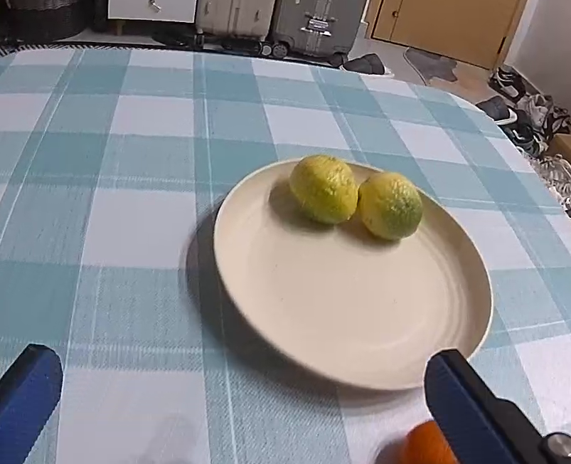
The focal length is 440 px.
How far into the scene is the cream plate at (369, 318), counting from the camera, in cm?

31.0

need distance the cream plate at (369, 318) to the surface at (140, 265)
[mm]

170

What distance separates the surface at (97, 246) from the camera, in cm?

30.4

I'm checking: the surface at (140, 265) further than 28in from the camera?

no

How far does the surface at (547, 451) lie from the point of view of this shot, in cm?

6.8

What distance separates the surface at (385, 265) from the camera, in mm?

349

